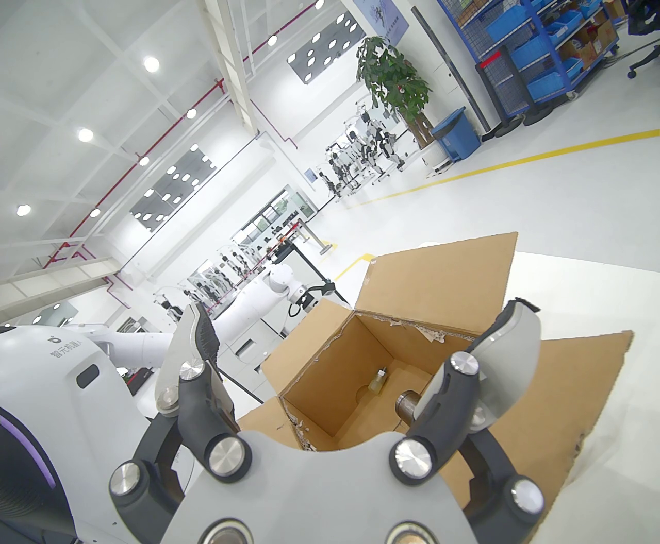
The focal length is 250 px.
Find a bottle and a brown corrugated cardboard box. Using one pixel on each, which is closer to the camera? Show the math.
Bottle: pixel (377, 384), depth ≈ 52.6 cm
Brown corrugated cardboard box: pixel (423, 305), depth ≈ 35.9 cm
Comparison: 35.9 < 52.6
Closer to the camera: brown corrugated cardboard box
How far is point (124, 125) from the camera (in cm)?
426.0
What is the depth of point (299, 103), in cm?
570.1
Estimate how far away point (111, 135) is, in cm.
419.1
